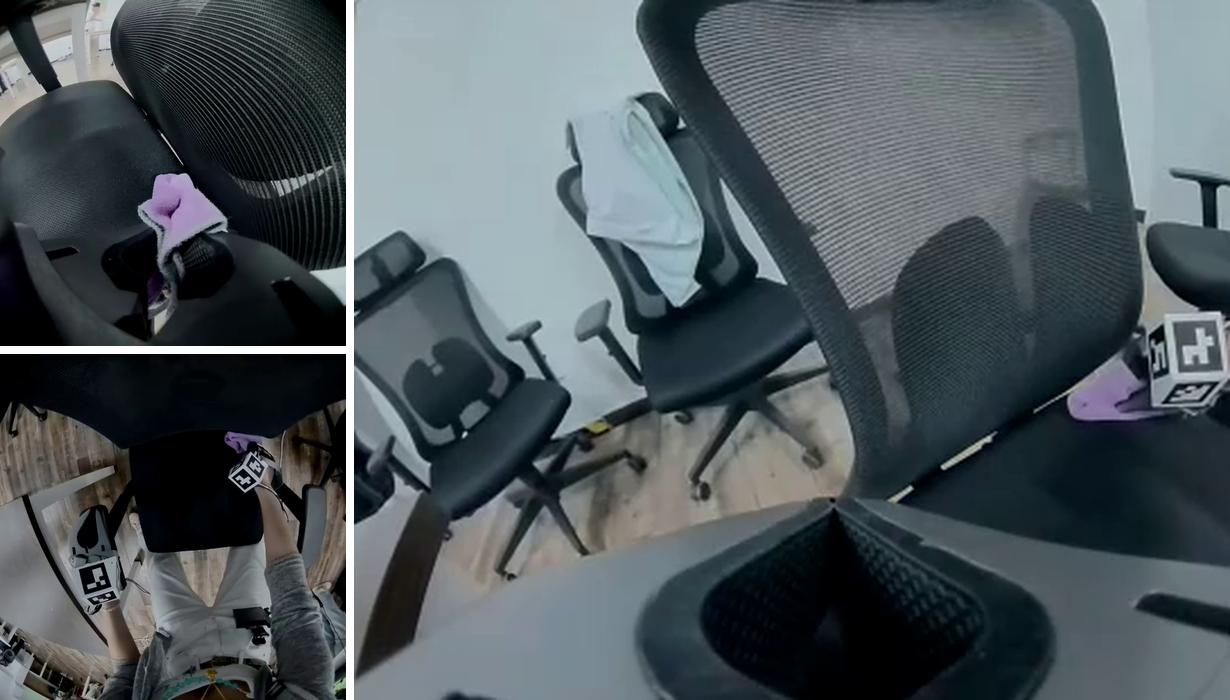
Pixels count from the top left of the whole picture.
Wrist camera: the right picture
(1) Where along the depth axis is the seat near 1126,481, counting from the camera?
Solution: The seat near 1126,481 sits about 284 mm away.
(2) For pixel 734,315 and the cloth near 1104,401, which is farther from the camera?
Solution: Pixel 734,315.
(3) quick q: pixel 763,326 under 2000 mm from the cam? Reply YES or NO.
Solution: YES
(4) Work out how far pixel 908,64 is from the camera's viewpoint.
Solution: Roughly 226 mm.
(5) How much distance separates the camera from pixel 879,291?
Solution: Maybe 266 mm.
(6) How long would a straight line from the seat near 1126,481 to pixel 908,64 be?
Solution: Estimated: 512 mm.
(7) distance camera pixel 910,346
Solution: It's roughly 281 mm from the lens.
